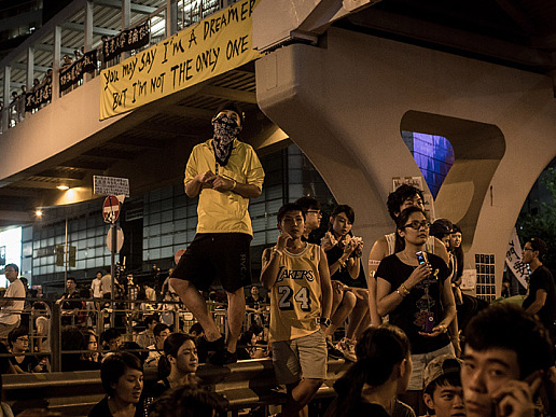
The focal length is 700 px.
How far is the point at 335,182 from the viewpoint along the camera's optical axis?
40.9ft

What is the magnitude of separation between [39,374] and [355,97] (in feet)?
26.0

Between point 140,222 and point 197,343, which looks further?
point 140,222

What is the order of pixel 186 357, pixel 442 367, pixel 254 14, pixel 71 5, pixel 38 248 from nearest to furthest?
pixel 442 367 < pixel 186 357 < pixel 254 14 < pixel 71 5 < pixel 38 248

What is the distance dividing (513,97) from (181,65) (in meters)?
6.79

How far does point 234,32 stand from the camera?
12.6 m

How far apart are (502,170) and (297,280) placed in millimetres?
9144

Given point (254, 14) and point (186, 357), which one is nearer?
point (186, 357)

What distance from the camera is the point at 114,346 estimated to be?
30.3 feet

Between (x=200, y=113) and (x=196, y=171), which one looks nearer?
(x=196, y=171)

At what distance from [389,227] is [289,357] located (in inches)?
264

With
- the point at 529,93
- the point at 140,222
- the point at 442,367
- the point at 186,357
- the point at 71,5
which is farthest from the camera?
the point at 140,222

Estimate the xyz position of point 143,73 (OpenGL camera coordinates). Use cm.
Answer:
(-287, 288, -1490)

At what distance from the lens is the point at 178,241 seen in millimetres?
41095

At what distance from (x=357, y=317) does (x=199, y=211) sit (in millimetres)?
2806

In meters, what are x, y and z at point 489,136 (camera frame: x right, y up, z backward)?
(4.35, 1.48, -14.40)

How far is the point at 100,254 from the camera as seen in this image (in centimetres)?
4809

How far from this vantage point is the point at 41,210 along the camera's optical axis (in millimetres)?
31667

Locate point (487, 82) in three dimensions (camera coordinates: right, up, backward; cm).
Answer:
(420, 253, -1405)

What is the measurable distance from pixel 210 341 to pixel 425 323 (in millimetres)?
2010

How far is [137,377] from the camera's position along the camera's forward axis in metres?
4.75

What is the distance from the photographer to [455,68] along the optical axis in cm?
1358

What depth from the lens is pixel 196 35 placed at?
13.4 meters
